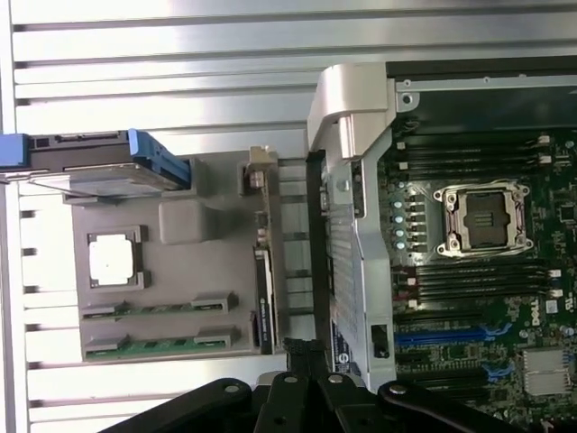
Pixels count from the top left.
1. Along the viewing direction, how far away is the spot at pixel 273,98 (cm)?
38.4 cm
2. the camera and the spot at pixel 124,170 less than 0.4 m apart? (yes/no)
yes
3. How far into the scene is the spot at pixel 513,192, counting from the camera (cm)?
36.3 cm
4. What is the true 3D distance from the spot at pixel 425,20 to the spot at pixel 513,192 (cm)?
21.2 cm
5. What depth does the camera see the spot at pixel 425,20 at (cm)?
39.1 cm
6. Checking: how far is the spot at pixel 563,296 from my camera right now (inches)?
14.4 in
